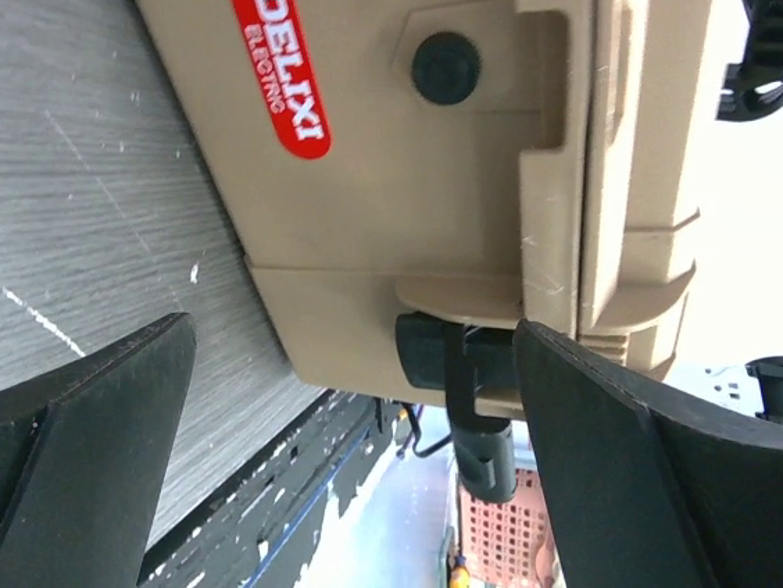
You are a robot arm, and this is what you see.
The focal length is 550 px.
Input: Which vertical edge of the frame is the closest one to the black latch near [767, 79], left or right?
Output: right
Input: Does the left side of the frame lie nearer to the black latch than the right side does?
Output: no
